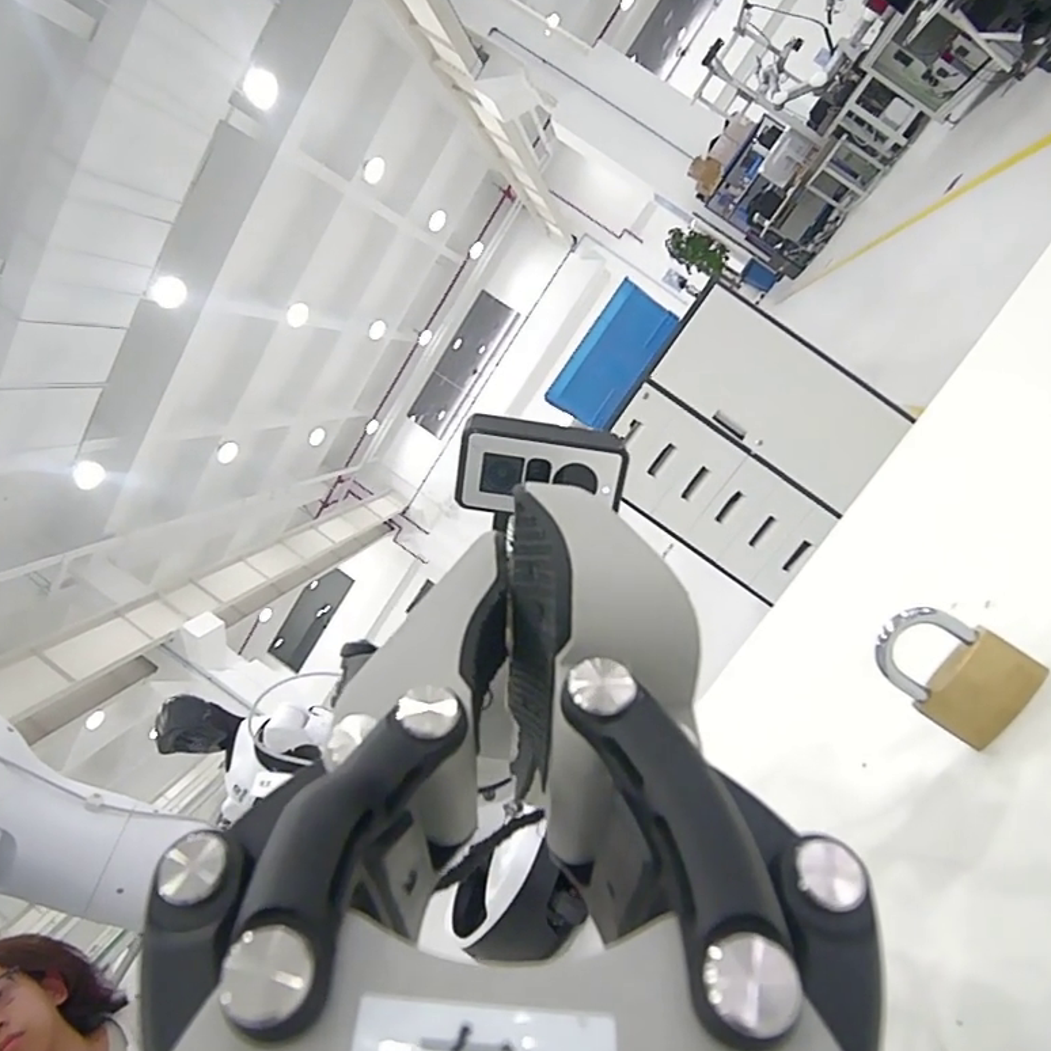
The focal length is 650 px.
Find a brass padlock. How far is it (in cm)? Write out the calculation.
Location: (986, 680)
Edges: (925, 715), (981, 629)
Apparent size = √((981 - 925)² + (715 - 629)²) = 103 px
Actual size ≈ 4.1 cm
Distance = focal length × actual size / apparent size = 650 × 4.1 / 103 = 25.9 cm
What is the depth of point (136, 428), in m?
4.22
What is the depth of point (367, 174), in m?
4.81
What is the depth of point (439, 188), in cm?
568.6
